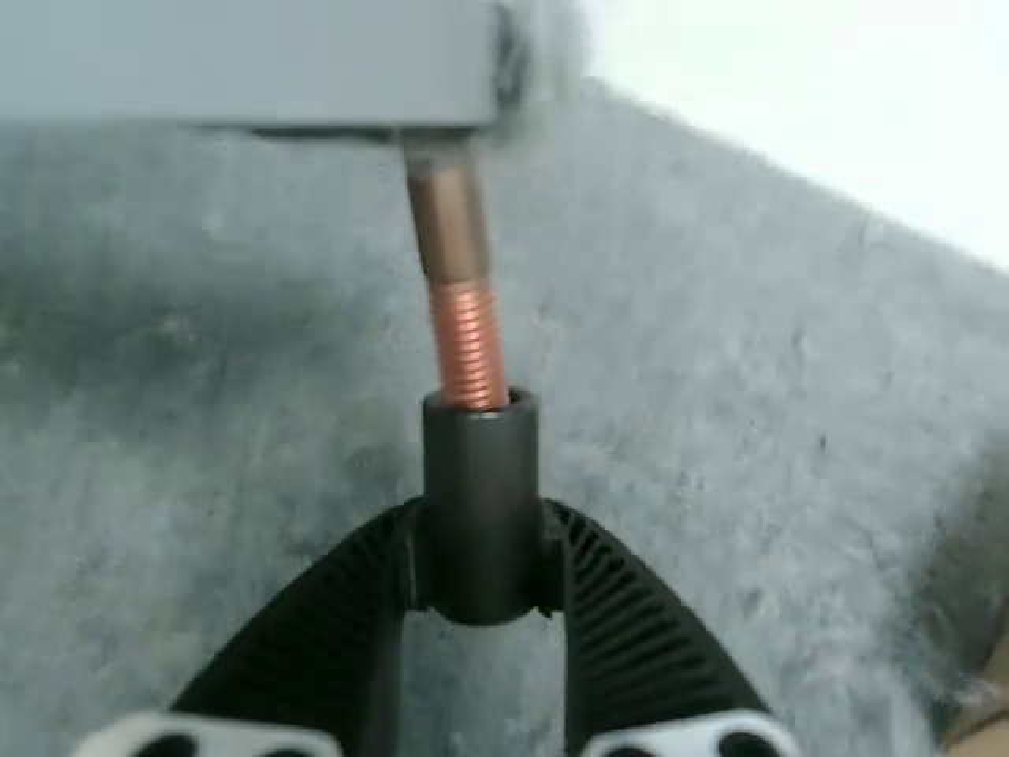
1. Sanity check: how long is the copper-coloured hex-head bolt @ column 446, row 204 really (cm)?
~3.8 centimeters
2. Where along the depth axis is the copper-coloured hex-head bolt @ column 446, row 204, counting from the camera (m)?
~0.103 meters
